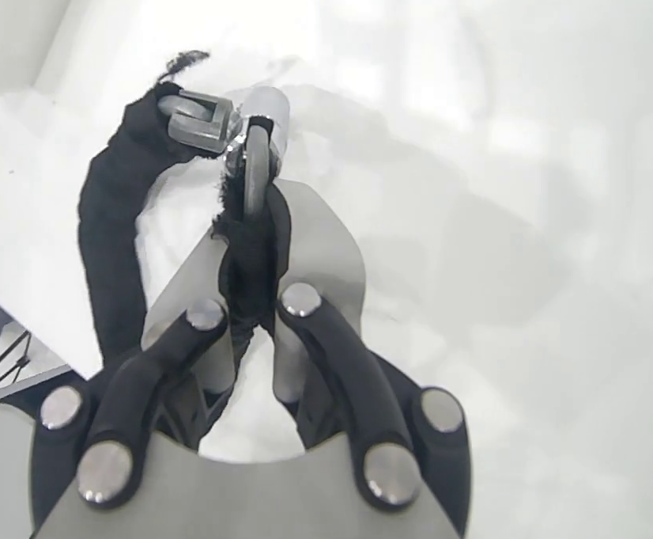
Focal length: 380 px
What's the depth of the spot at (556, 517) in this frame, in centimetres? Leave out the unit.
23
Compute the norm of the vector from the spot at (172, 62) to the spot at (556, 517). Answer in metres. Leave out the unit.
0.30
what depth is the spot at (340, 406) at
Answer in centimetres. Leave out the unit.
8
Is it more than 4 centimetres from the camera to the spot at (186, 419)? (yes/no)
yes
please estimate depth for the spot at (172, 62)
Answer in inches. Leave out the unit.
6
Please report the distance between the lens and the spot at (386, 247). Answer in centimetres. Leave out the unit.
18
